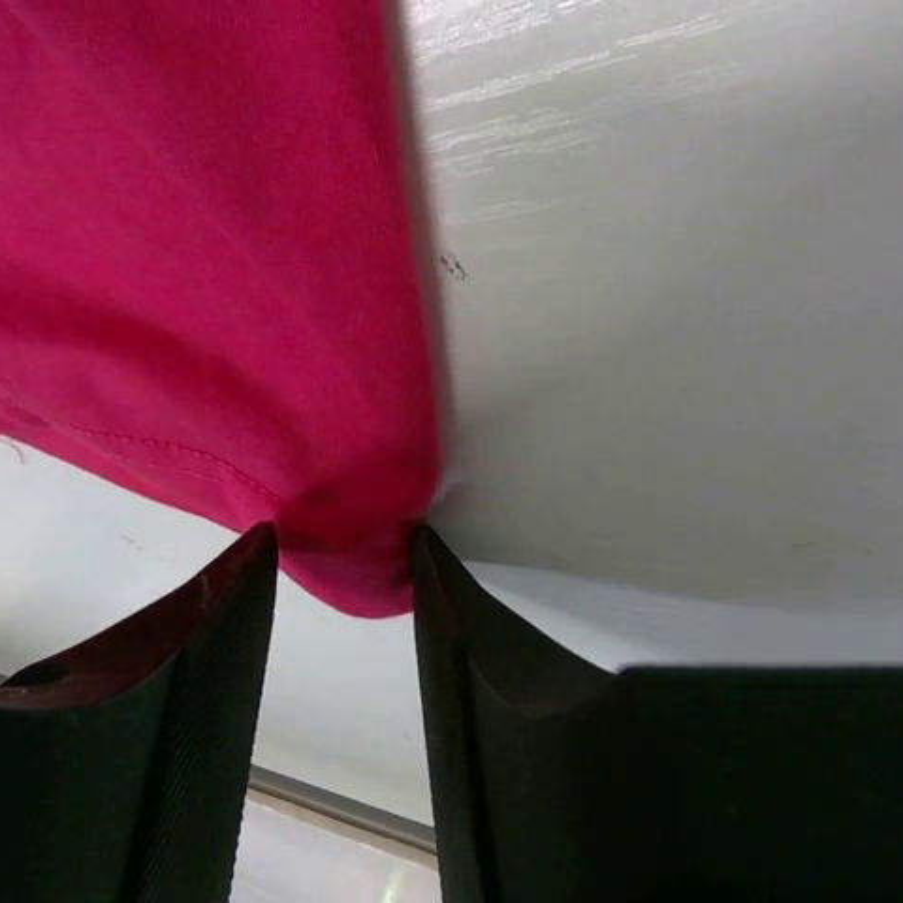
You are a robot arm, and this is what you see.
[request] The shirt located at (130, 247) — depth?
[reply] around 5.2 inches
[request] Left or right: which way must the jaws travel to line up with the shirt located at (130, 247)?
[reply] left
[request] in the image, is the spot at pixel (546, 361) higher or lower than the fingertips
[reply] higher
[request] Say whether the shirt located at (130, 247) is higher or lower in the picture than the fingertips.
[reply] higher
